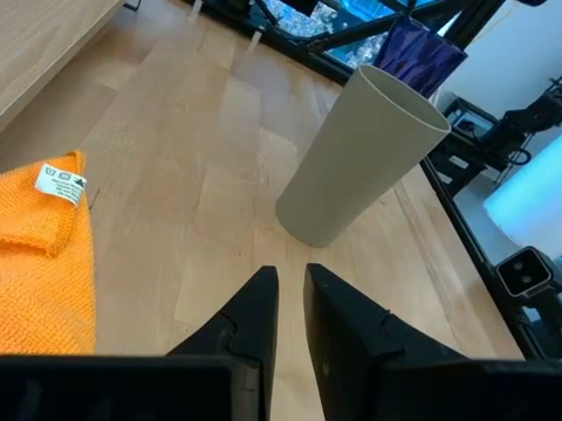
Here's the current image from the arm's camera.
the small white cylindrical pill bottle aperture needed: Not in view
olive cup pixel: x=360, y=158
